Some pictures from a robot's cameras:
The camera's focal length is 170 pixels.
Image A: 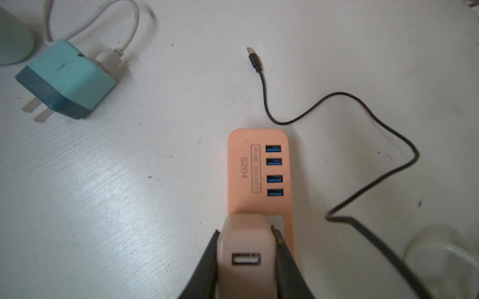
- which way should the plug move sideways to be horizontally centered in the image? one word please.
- Right
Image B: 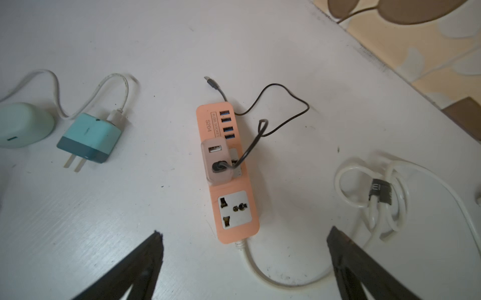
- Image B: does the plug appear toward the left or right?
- Left
